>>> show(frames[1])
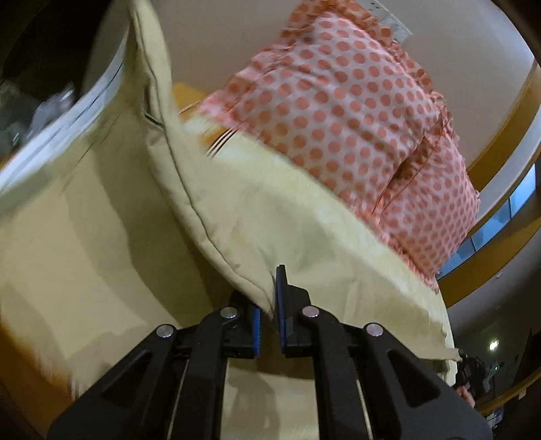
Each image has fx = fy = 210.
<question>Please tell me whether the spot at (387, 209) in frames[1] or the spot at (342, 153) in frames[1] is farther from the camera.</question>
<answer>spot at (387, 209) in frames[1]</answer>
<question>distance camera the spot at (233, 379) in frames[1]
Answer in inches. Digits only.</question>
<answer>4.0</answer>
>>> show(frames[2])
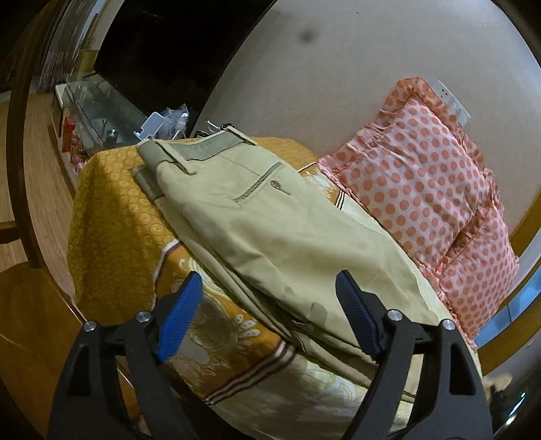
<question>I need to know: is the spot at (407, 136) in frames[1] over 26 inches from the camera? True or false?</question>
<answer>False.</answer>
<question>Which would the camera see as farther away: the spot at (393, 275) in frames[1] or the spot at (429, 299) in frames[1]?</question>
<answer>spot at (429, 299) in frames[1]</answer>
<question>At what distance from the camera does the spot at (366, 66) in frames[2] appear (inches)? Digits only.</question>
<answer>18.6</answer>
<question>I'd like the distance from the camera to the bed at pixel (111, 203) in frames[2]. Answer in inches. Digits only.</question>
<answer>5.2</answer>
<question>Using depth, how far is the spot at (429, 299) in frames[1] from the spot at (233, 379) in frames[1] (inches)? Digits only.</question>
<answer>26.9</answer>
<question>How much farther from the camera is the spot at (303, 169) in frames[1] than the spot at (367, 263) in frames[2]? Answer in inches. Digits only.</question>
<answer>9.5</answer>
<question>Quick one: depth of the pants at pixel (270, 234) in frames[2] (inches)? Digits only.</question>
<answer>5.7</answer>
